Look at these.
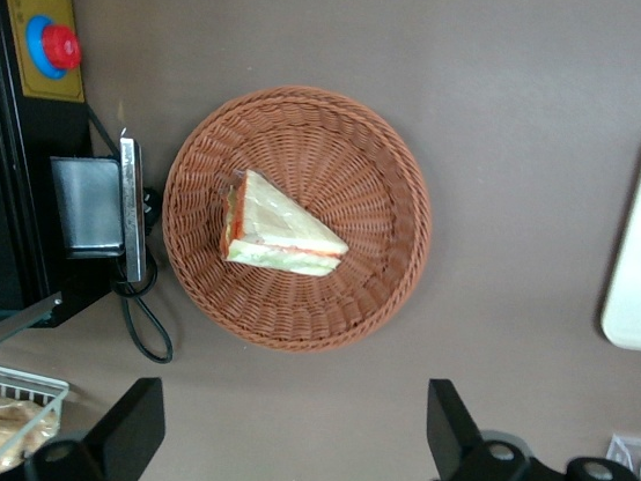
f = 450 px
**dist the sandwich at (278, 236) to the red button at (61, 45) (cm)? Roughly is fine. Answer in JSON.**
{"value_cm": 29}

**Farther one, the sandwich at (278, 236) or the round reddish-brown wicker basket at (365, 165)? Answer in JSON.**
{"value": "round reddish-brown wicker basket"}

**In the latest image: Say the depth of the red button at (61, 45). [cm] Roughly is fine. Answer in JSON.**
{"value_cm": 46}

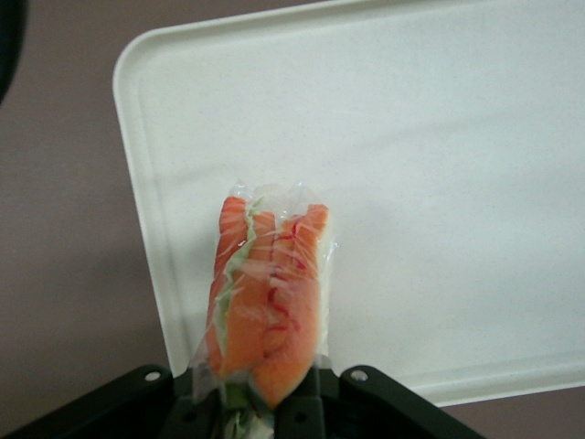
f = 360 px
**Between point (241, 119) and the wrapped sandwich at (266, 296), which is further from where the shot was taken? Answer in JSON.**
{"value": "point (241, 119)"}

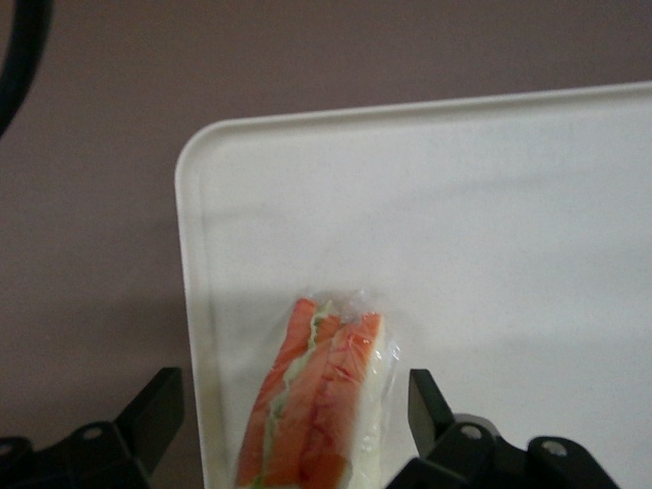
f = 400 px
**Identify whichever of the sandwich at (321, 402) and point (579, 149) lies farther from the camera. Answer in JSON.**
{"value": "point (579, 149)"}

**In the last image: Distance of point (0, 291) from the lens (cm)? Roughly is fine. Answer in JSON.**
{"value_cm": 24}

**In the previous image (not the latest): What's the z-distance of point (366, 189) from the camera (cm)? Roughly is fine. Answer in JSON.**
{"value_cm": 23}

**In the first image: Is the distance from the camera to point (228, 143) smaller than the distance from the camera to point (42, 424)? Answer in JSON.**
{"value": true}

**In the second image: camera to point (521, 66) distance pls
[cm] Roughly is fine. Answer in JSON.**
{"value_cm": 22}

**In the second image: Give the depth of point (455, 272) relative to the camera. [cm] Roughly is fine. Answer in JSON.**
{"value_cm": 24}

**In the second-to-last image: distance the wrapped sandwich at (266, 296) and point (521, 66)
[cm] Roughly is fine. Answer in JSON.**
{"value_cm": 22}

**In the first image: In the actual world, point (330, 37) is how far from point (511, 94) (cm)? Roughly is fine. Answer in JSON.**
{"value_cm": 21}

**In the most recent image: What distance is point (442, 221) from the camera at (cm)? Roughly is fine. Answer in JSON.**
{"value_cm": 23}

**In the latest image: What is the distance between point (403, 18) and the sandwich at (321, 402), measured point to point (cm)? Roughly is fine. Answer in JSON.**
{"value_cm": 22}

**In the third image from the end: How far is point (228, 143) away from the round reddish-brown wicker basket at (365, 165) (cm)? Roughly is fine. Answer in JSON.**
{"value_cm": 15}

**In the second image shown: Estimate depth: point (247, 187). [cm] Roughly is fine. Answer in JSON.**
{"value_cm": 23}

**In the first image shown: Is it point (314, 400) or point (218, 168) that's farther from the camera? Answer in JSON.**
{"value": "point (314, 400)"}

